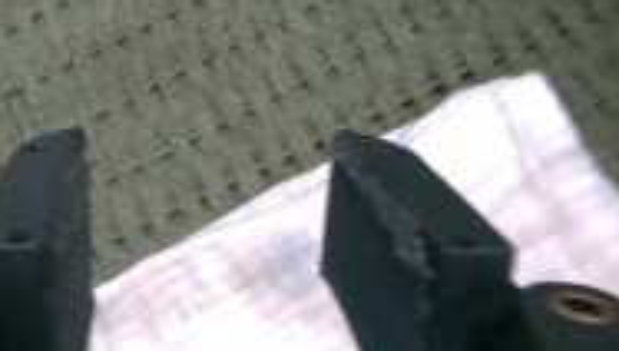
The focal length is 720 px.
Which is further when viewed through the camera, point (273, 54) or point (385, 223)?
point (273, 54)

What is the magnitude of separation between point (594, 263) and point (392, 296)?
116 millimetres

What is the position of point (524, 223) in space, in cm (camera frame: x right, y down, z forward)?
(5.2, 1.2, 19.2)

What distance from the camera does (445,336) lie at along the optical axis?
0.275ft

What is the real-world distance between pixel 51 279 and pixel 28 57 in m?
0.20

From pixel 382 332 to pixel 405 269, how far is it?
1.1 centimetres

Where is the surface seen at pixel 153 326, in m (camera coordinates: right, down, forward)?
(-0.042, 0.041, 0.190)

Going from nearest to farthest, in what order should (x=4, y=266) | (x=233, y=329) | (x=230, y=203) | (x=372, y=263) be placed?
(x=4, y=266), (x=372, y=263), (x=233, y=329), (x=230, y=203)

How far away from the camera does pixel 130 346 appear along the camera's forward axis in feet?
0.62

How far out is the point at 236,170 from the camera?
0.23 m

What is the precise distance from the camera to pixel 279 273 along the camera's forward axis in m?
0.19

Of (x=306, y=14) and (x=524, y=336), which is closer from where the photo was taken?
(x=524, y=336)

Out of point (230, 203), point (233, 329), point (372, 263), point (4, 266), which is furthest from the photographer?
point (230, 203)

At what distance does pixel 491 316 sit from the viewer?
84 millimetres

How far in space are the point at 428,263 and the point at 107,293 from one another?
13.2 cm

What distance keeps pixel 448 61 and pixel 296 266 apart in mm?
94

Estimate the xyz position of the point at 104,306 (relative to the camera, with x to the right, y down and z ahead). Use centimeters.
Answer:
(-5.7, 3.7, 19.3)

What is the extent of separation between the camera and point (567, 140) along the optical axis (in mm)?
191

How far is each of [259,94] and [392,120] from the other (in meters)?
0.04

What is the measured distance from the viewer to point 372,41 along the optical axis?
0.25m

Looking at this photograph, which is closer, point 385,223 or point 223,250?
point 385,223

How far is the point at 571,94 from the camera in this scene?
0.24 metres

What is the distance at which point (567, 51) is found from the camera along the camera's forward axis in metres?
0.24
